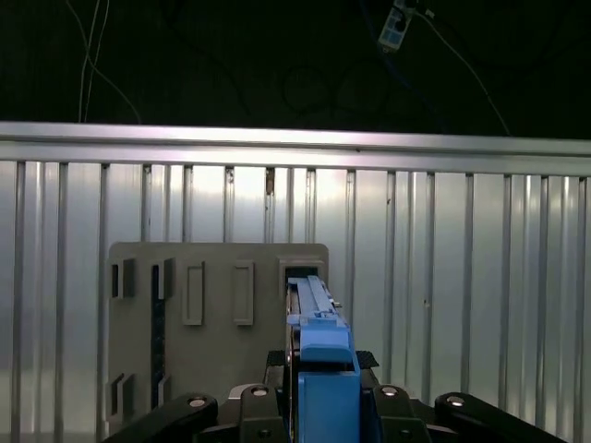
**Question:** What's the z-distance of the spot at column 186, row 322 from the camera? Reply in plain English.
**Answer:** I'd say 33.4 cm.

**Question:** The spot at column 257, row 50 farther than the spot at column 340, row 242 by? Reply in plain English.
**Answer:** The spot at column 257, row 50 sits 80.8 cm further back.

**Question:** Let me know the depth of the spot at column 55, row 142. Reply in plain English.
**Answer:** Somewhere near 35.0 cm.

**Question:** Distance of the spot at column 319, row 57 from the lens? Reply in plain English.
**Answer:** 117.3 cm from the camera.

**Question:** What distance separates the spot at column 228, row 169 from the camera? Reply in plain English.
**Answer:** I'd say 36.3 cm.

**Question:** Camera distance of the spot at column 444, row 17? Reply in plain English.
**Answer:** 119.7 cm or so.

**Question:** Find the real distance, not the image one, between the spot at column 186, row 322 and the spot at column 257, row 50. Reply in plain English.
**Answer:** Estimated: 106.0 cm.

